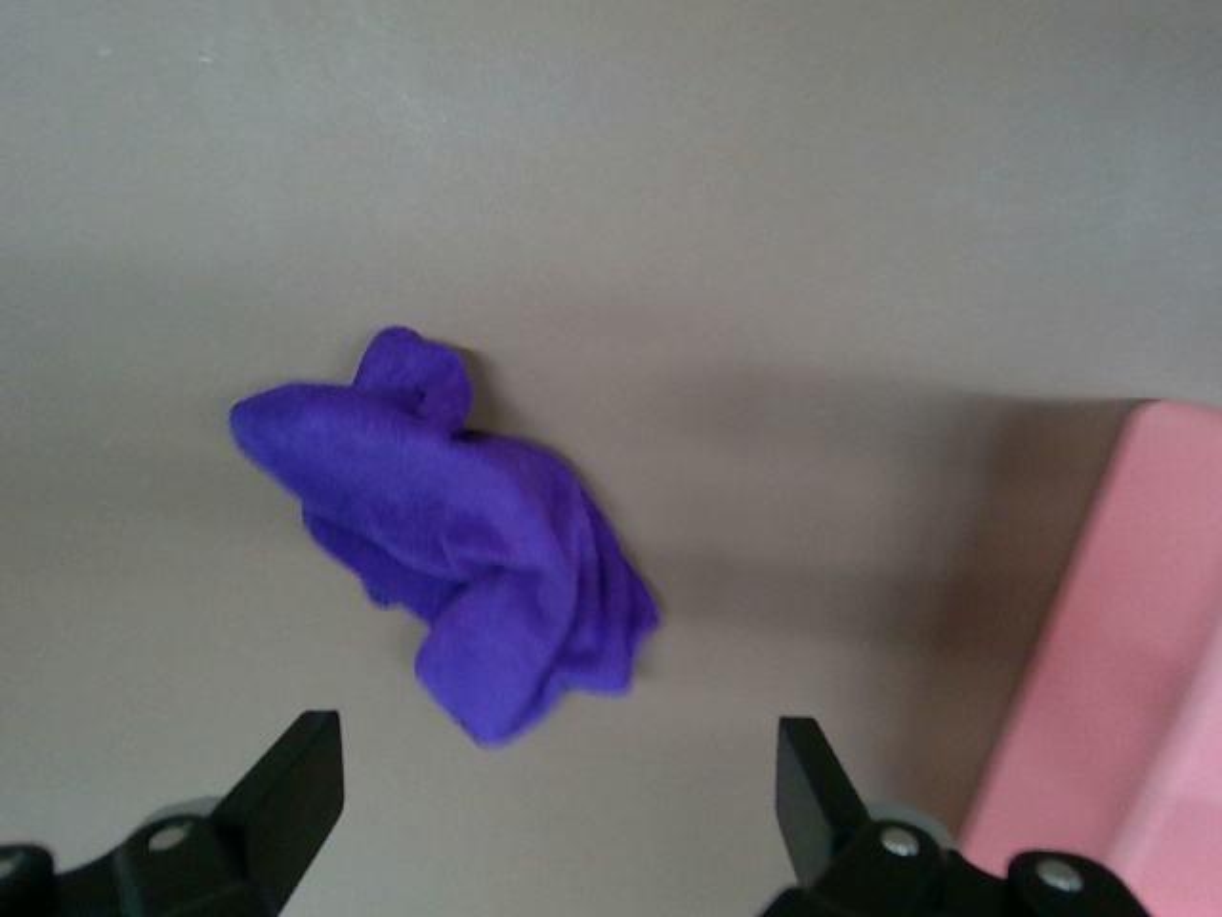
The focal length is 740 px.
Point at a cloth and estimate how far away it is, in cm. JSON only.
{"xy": [464, 526], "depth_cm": 31.8}
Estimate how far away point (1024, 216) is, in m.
0.306
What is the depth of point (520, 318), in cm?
32.7
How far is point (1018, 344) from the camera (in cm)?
32.2
